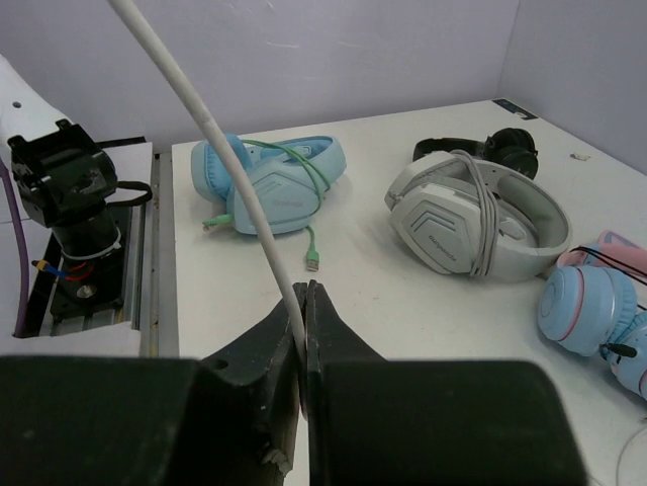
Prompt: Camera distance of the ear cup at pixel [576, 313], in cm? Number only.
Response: 32.4

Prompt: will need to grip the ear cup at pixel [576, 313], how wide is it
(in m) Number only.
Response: 0.062

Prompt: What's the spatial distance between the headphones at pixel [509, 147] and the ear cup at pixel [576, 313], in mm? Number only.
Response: 292

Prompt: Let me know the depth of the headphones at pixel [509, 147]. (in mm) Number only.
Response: 539

